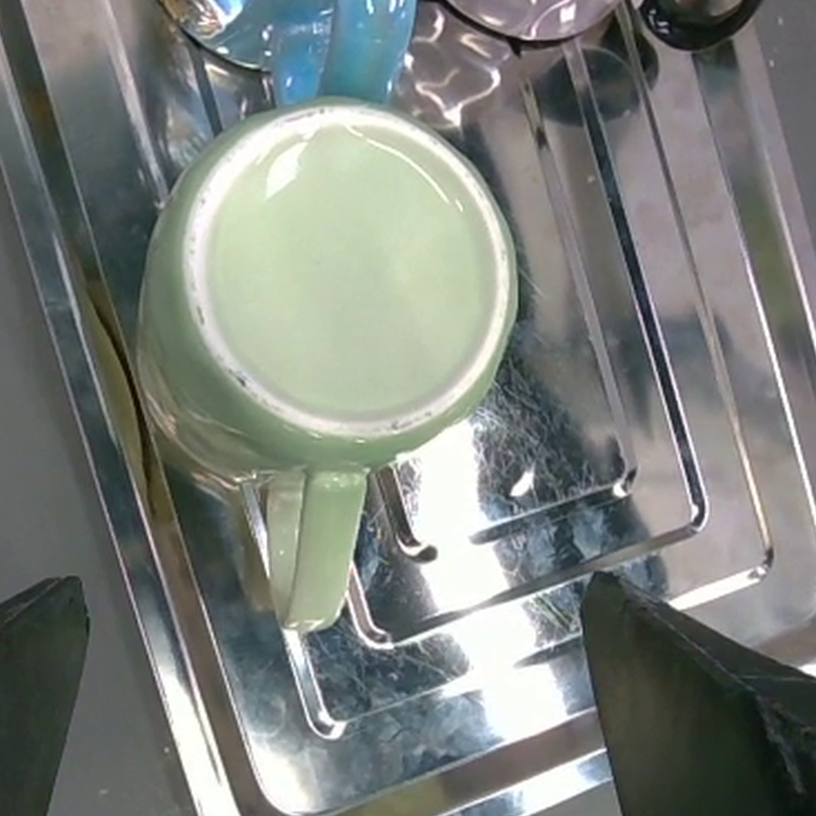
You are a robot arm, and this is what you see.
Left/right direction to push the metal tray @ <665, 436> to the pale green mug: left.
Sliding the pale green mug over to the metal tray @ <665, 436> would move it in the image in this vertical direction: down.
Judged by distance to the camera, the metal tray @ <665, 436> versus the pale green mug is farther.
